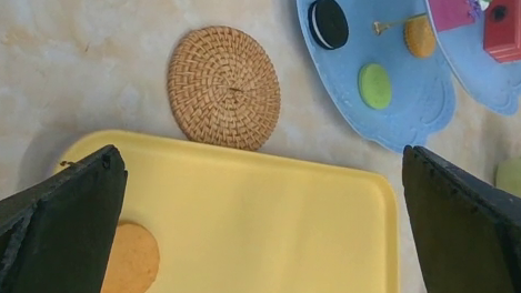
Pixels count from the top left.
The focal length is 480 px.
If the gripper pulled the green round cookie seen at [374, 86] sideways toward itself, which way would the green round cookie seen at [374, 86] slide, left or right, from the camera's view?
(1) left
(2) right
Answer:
1
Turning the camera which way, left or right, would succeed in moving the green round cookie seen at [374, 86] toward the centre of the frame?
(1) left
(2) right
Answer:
2
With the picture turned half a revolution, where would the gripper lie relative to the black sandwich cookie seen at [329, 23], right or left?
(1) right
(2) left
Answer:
1
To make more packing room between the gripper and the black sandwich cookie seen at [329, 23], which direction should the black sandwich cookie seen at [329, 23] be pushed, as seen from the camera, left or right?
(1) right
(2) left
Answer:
1
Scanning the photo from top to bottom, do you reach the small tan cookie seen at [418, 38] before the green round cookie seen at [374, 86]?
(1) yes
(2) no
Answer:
1
